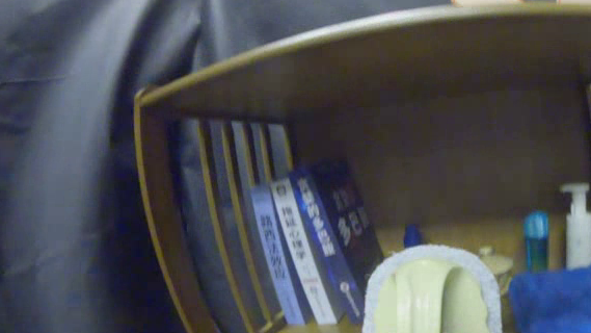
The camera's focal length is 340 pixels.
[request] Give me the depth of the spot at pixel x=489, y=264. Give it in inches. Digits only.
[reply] 15.5
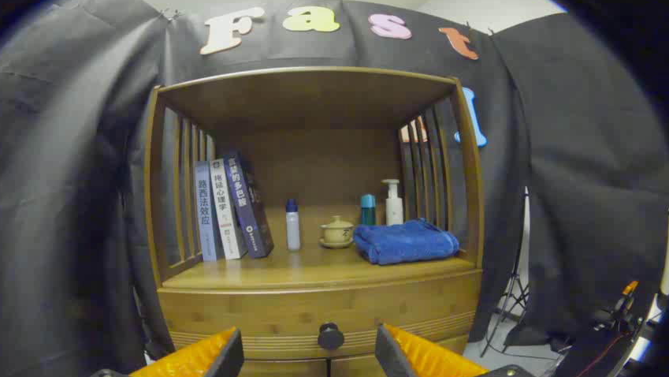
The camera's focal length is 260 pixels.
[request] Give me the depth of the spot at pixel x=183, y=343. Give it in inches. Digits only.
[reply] 11.7
